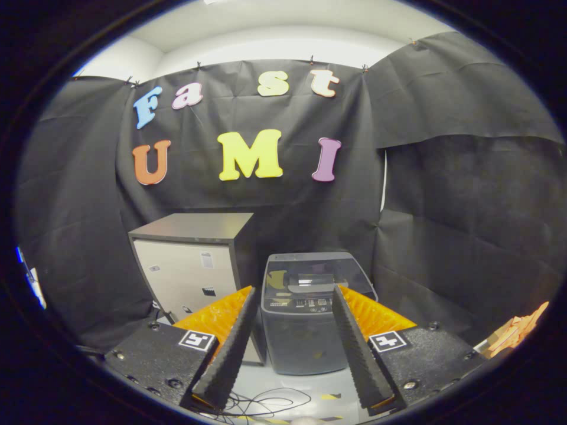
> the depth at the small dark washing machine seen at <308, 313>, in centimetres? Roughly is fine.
Around 49 centimetres
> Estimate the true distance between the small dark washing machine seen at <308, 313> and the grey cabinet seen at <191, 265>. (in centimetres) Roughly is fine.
Around 40 centimetres
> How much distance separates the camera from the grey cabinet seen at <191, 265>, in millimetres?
Around 530 millimetres
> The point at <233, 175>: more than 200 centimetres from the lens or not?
Nope
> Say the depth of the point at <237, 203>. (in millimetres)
Around 1091 millimetres
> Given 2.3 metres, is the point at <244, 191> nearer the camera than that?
Yep
